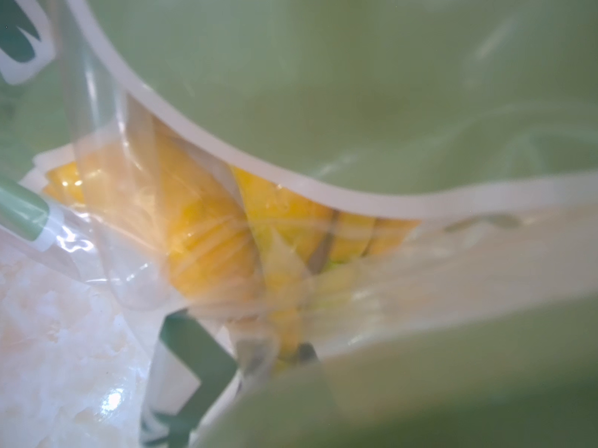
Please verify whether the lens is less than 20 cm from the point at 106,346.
yes
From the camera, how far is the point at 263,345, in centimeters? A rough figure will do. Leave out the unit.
10
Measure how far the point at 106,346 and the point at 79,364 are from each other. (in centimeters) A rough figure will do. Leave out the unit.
2
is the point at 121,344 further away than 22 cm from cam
no
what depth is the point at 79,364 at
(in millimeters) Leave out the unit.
136
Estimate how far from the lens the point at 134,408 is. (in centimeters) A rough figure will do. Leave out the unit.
14
